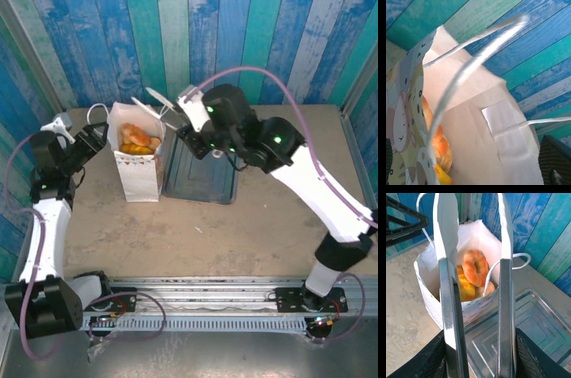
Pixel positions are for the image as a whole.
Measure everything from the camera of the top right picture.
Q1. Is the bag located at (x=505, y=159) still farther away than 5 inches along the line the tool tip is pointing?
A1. No

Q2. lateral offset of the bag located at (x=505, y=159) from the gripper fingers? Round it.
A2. 5 centimeters to the right

